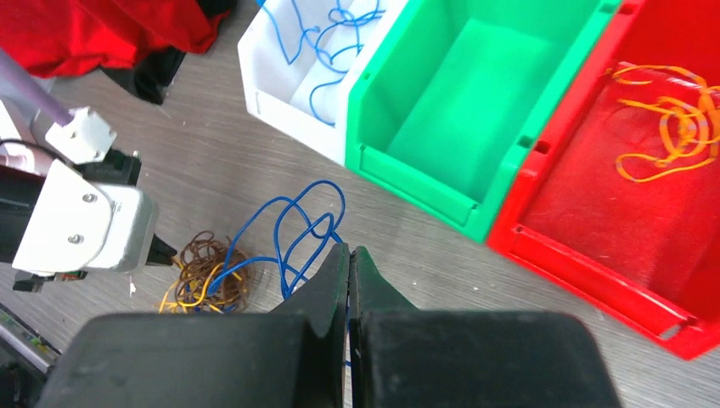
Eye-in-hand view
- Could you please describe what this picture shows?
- A robot's wrist camera looks down at a grey wood-look surface with coloured bins and tangled cables, while another robot gripper reaches in from the left.
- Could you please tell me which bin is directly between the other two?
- The green bin
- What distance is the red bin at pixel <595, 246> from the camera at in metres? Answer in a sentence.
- It's roughly 0.241 m from the lens.
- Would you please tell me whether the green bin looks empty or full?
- It looks empty
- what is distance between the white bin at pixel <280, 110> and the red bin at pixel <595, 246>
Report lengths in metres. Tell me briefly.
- Estimated: 0.260 m.
